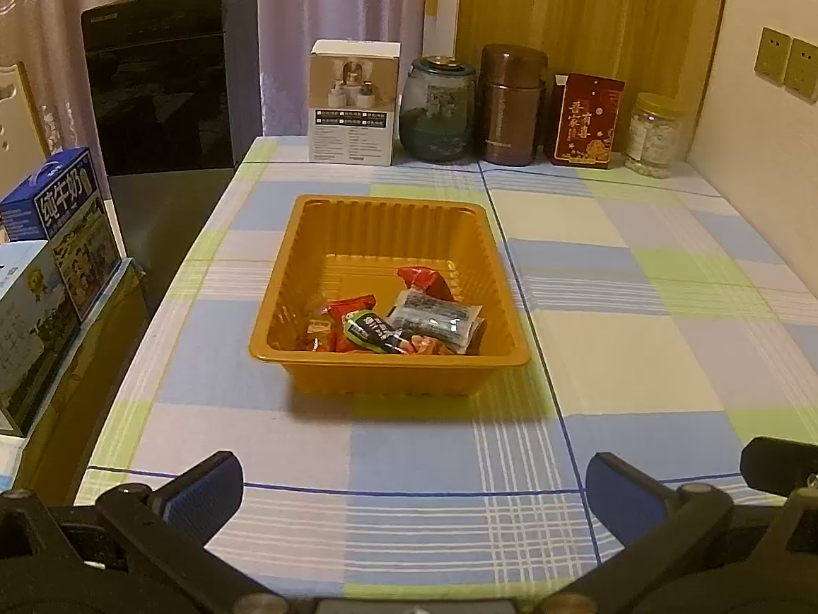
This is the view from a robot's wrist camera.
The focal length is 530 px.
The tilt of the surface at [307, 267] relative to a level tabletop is 71°.
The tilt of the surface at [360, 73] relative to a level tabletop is 90°.
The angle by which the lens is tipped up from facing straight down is 52°.
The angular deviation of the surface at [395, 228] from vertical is 14°.
